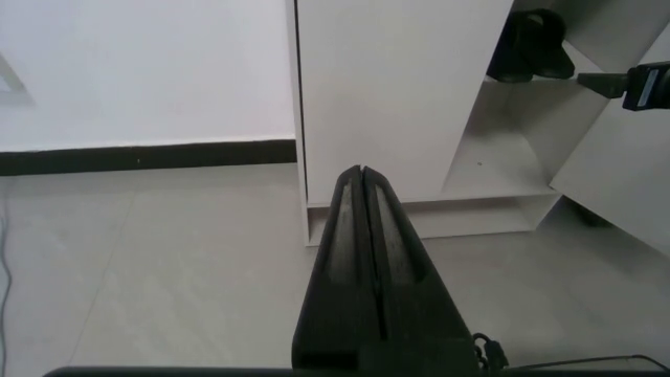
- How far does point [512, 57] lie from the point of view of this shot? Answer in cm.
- 49.3 cm
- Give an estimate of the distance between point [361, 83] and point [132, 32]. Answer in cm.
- 43.9 cm
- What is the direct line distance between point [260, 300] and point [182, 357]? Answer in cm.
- 14.9 cm
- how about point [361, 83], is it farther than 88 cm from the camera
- nope
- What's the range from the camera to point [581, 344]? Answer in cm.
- 57.6 cm
